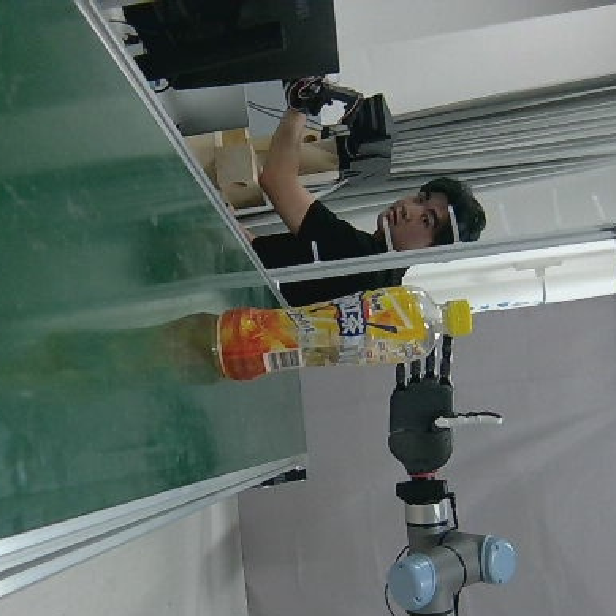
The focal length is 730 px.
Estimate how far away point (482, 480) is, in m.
1.59
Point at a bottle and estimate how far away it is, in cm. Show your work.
Position in the image: (387, 325)
Endpoints: (339, 299), (348, 363)
Span in the image = √((348 − 339)² + (363 − 299)²) = 65 px
Actual span ≈ 6.1 cm
Distance from the camera = focal length × actual span ÷ span in the image = 730 × 6.1 ÷ 65 = 68.5 cm
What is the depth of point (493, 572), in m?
1.16
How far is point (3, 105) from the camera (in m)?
0.27
